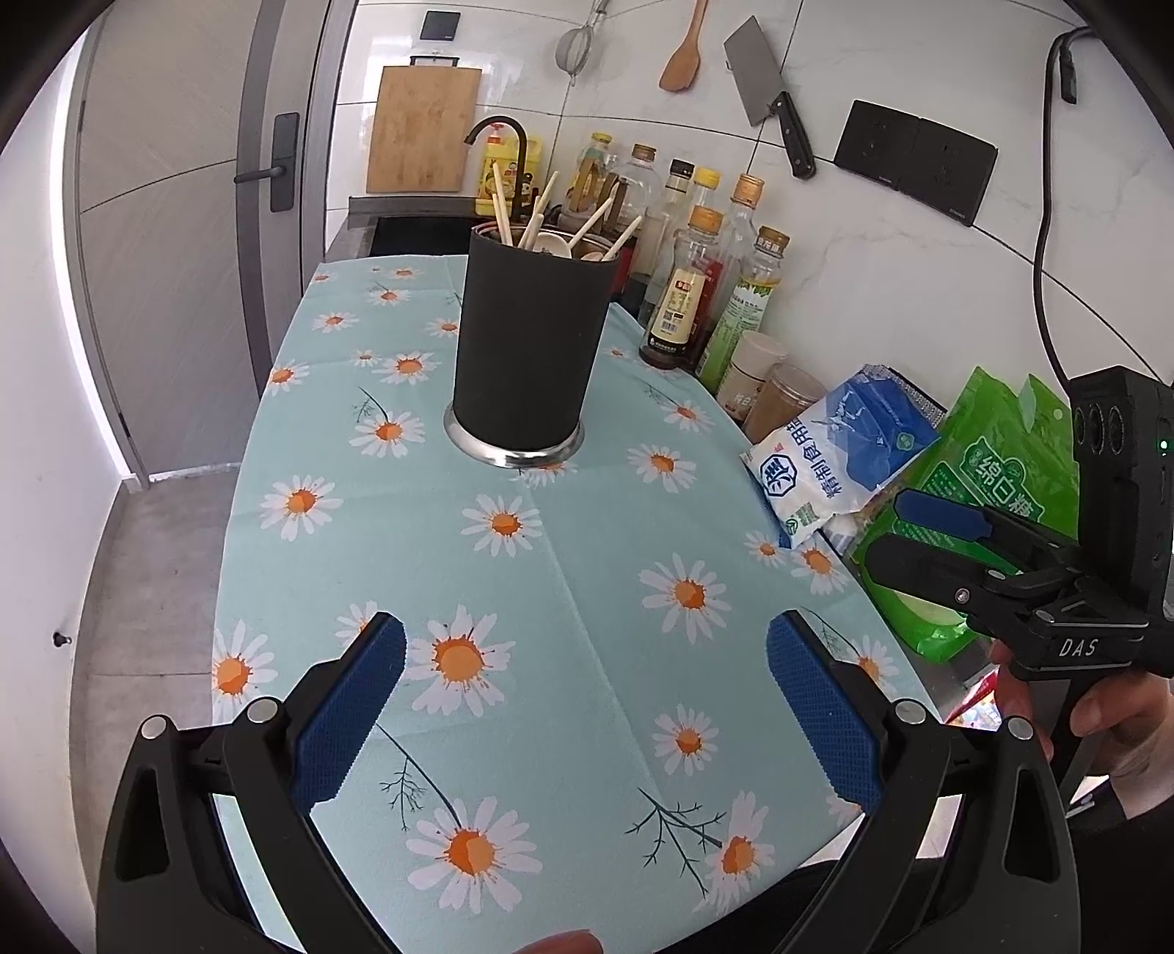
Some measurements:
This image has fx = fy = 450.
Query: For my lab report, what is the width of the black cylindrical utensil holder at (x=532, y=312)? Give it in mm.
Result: 99
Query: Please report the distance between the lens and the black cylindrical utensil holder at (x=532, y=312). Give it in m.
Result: 0.269
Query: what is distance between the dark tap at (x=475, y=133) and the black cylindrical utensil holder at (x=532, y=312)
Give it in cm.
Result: 83.7
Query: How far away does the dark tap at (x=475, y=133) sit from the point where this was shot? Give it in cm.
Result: 73.5
